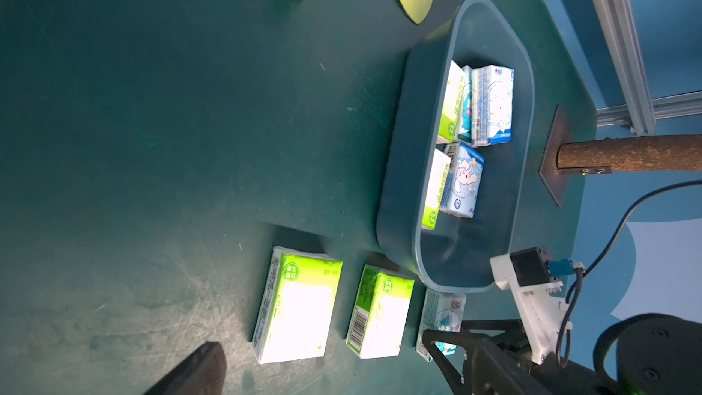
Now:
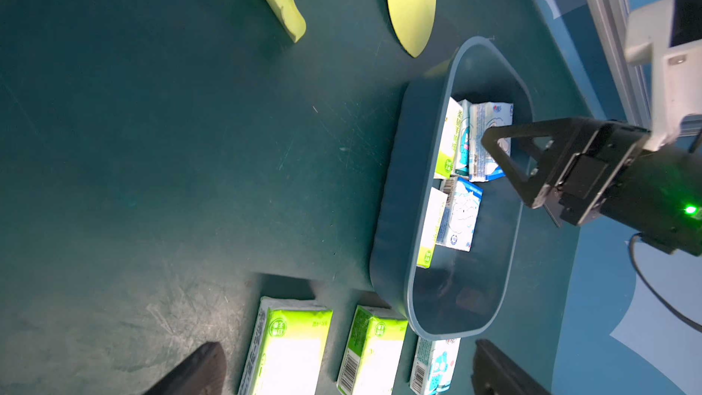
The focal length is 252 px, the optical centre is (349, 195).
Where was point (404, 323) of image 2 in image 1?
[411, 281]
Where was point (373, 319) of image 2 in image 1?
[381, 275]
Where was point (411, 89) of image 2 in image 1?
[413, 53]
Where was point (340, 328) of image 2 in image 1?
[349, 287]
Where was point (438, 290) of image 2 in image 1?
[443, 253]
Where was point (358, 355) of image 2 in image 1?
[367, 310]
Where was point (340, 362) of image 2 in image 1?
[349, 320]
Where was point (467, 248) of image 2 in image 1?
[471, 214]
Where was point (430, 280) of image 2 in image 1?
[436, 242]
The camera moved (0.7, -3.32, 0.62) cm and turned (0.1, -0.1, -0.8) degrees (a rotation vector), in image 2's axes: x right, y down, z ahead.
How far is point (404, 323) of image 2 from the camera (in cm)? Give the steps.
Match in image 1: (411, 281)
Lens distortion: small, but non-square pixels can throw off triangulation
Depth ≈ 24.2 cm
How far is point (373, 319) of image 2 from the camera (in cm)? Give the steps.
Match in image 1: (381, 275)
Lens distortion: small, but non-square pixels can throw off triangulation
Depth ≈ 22.1 cm
